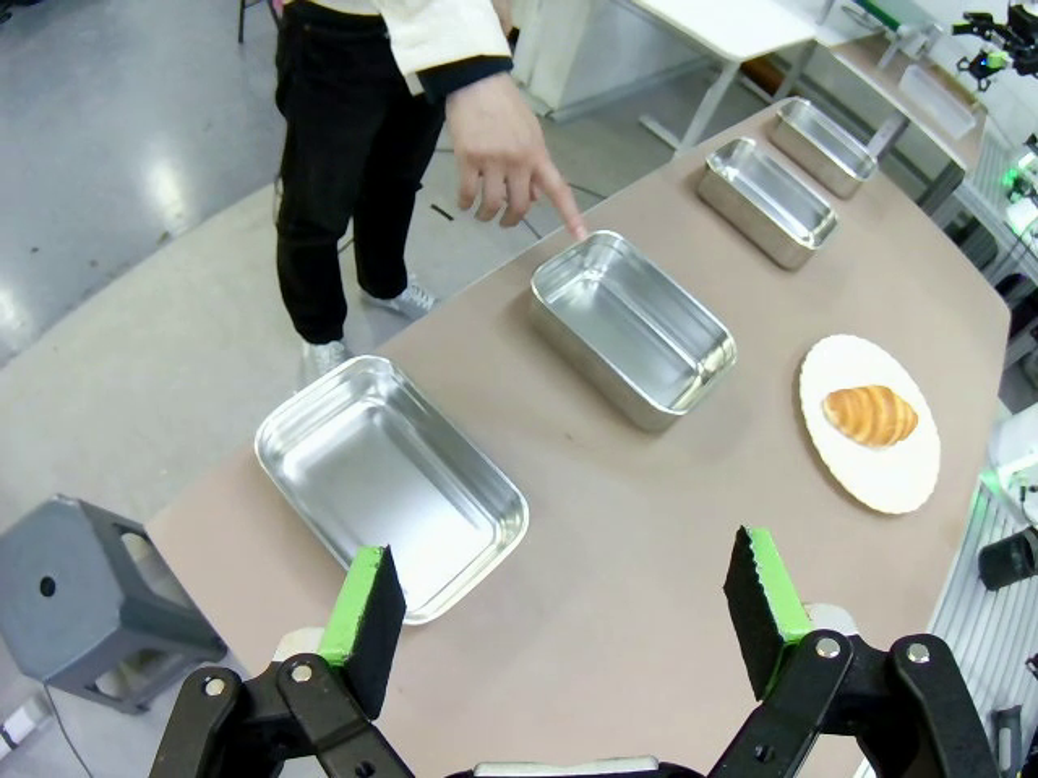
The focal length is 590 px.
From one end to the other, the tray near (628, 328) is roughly 18.9 cm.
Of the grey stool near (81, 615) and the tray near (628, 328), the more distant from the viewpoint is the grey stool.
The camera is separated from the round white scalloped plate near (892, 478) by 55.9 cm.
